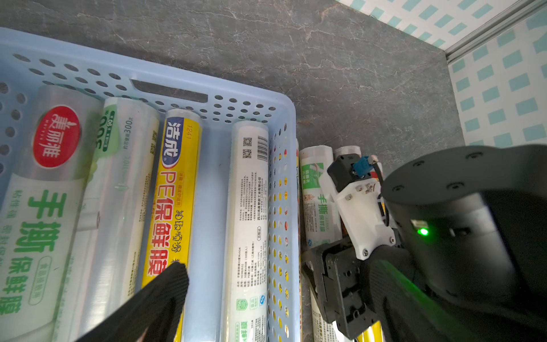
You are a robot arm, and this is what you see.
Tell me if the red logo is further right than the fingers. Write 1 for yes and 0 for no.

0

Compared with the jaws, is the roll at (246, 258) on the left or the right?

Left

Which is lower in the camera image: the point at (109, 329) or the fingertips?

The point at (109, 329)

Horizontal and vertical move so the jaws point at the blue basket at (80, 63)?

Left by 159 millimeters / up by 88 millimeters

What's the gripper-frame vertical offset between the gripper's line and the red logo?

Up by 40 millimeters

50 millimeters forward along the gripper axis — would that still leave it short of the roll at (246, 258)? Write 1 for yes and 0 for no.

1

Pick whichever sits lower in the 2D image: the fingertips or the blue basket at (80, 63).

The fingertips

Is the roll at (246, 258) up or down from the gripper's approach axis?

Down

